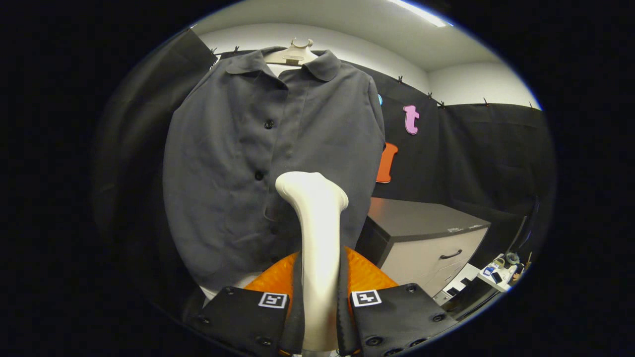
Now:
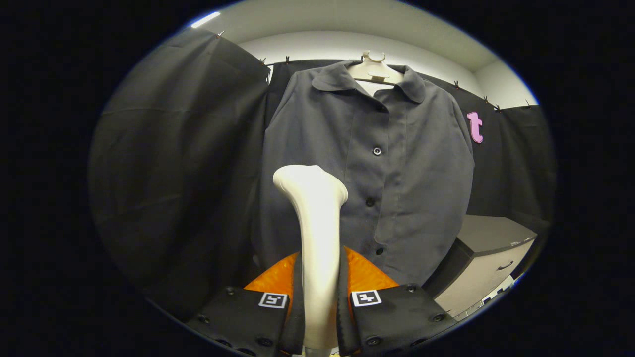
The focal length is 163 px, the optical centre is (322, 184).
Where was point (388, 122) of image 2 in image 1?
[286, 98]
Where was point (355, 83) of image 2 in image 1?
[265, 65]
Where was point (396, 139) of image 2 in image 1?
[291, 113]
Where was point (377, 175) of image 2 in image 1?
[265, 147]
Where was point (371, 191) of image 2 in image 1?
[259, 164]
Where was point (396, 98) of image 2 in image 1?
[301, 78]
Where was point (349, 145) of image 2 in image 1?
[242, 120]
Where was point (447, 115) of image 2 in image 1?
[359, 94]
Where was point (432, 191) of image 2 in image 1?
[328, 165]
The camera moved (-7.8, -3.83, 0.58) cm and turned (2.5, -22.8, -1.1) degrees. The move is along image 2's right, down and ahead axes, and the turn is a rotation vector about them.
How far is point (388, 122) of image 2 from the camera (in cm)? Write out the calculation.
Match in image 1: (286, 98)
Lens distortion: too large to triangulate
Depth by eye ≈ 25.4 cm
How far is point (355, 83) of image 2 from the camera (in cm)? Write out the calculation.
Match in image 1: (265, 65)
Lens distortion: too large to triangulate
Depth by eye ≈ 25.8 cm
